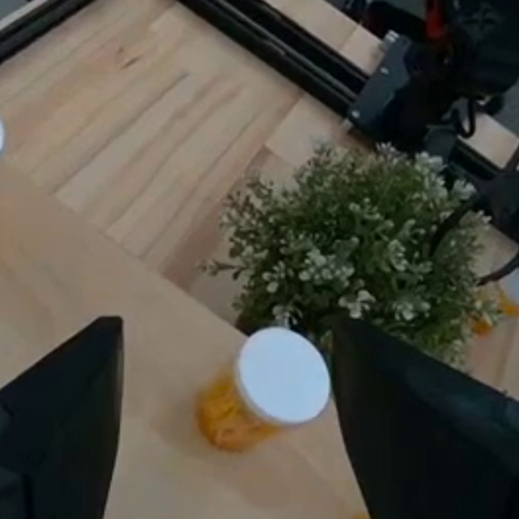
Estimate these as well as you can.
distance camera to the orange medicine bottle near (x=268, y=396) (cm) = 28.3
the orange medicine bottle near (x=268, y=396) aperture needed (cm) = 3.7
